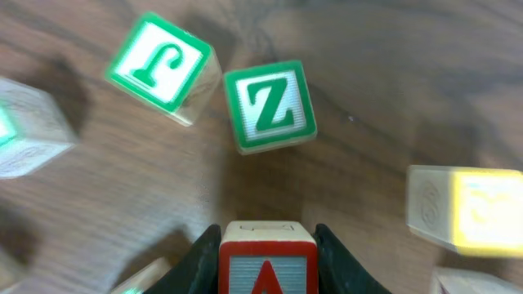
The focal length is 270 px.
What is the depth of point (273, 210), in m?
0.125
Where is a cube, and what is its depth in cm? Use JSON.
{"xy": [267, 260], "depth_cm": 7.3}
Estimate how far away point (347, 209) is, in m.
0.127
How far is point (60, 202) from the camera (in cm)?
12.2
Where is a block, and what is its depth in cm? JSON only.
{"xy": [271, 111], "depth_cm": 9.7}
